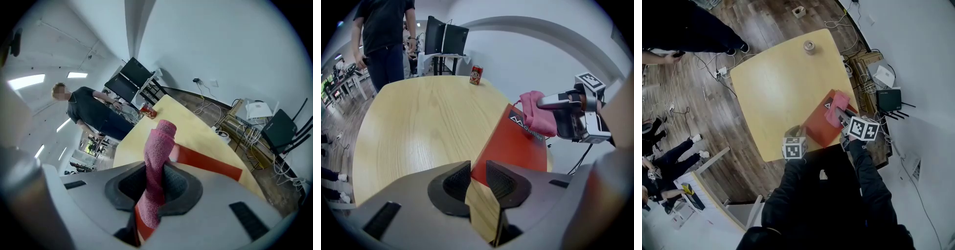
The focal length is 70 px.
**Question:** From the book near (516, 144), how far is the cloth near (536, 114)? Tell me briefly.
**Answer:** Roughly 0.084 m in a straight line.

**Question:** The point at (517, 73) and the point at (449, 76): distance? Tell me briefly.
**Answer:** Close to 0.798 m.

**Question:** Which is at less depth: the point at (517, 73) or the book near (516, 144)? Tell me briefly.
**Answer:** Closer: the book near (516, 144)

